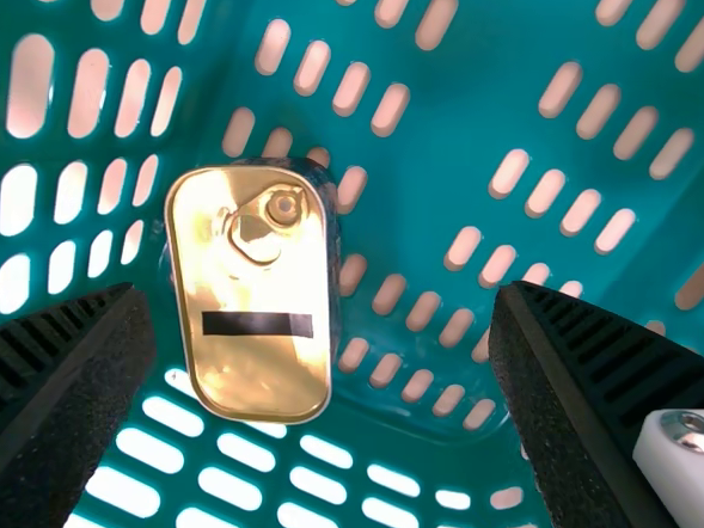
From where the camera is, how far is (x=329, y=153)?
0.20 metres

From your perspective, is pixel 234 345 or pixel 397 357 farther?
pixel 397 357

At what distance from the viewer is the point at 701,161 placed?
0.608ft

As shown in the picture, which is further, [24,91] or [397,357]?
[397,357]

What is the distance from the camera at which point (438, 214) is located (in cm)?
20.2

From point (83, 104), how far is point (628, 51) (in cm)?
19.1

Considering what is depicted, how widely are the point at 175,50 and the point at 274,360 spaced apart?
0.11m

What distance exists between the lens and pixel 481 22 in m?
0.18

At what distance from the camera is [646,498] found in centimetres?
6.0

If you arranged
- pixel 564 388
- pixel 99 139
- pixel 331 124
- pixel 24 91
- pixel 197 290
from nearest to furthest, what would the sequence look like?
pixel 564 388 < pixel 24 91 < pixel 99 139 < pixel 197 290 < pixel 331 124

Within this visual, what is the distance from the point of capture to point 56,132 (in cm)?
12.6

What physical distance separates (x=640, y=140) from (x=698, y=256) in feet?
0.17

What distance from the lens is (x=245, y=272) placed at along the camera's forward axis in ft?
0.53

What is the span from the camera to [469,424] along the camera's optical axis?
0.24m

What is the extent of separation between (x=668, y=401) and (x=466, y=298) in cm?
14.2

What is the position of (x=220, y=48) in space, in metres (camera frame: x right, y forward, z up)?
(-0.050, 0.175, 0.082)

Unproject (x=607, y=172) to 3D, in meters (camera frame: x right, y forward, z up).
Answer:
(0.106, 0.191, 0.038)

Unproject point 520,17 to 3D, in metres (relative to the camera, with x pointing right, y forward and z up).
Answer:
(0.064, 0.174, 0.094)

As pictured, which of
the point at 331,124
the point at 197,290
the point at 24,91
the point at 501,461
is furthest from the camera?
the point at 501,461

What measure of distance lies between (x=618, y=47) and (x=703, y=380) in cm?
15.0

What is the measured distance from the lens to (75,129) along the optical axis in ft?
0.43

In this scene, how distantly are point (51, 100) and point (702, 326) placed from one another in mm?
215
